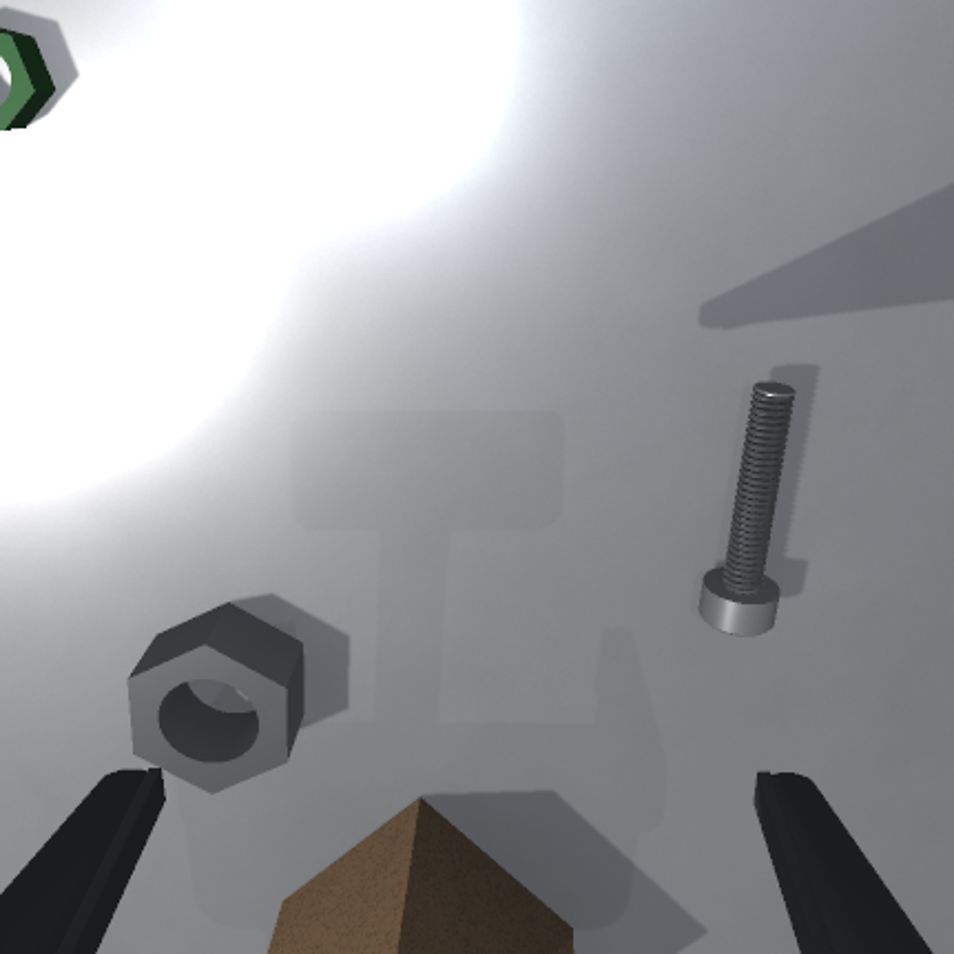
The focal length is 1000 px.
Q: lateral offset of the nut near column 204, row 729 from the end effector's fingertips. Give it in cm. -> 7.5 cm to the left.
Could you estimate how far the bolt near column 742, row 578 is from the fingertips of the gripper, in cm? -> 13.3 cm.
Tell me the along-axis distance from the gripper's tips to the nut near column 204, row 729. Give it in cm. -> 11.7 cm.
What lateral correction lines the TCP up with the surface at column 350, row 662, in cm? -> 3.8 cm to the left.
